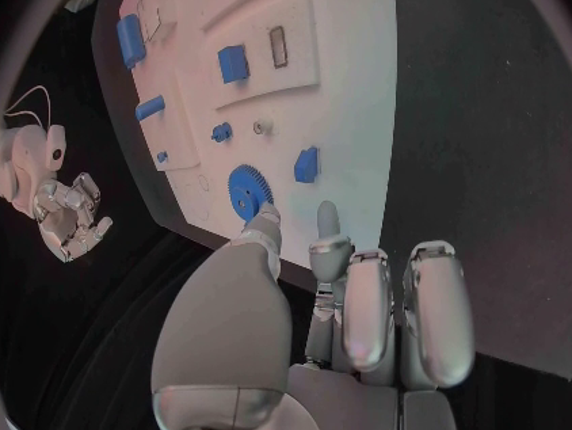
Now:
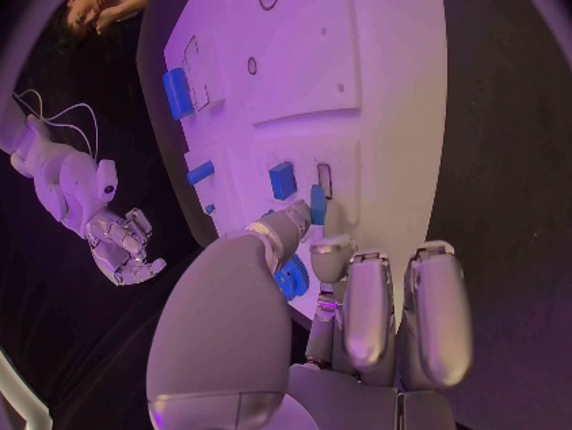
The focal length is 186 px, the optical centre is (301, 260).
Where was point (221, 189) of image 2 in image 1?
[173, 126]
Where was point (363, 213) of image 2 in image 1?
[324, 71]
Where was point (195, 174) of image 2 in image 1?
[143, 109]
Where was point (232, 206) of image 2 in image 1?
[184, 139]
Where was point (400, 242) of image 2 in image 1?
[369, 91]
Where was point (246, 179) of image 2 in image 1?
[197, 99]
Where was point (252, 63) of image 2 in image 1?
out of view
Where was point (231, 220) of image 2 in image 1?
[184, 159]
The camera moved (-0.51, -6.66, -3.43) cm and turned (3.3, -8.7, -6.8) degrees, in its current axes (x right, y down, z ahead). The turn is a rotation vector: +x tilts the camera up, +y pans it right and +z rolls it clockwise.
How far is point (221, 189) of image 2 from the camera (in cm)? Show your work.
Match in image 1: (173, 126)
Lens distortion: too large to triangulate
Estimated depth ≈ 24.9 cm
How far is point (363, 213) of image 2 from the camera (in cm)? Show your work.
Match in image 1: (324, 71)
Lens distortion: too large to triangulate
Estimated depth ≈ 13.9 cm
